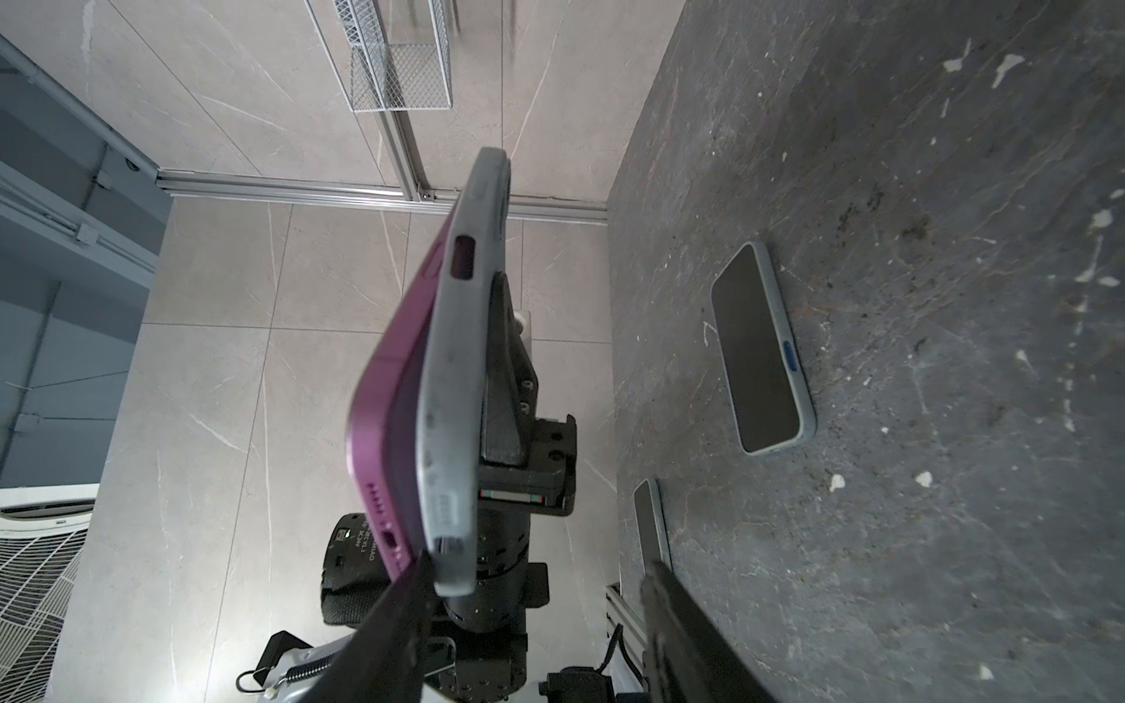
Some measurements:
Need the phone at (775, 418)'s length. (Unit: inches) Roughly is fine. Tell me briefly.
Physically, the phone at (775, 418) is about 6 inches in length.
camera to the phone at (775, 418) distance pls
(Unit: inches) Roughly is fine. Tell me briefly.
From where the picture was taken, the phone at (775, 418) is about 11 inches away.
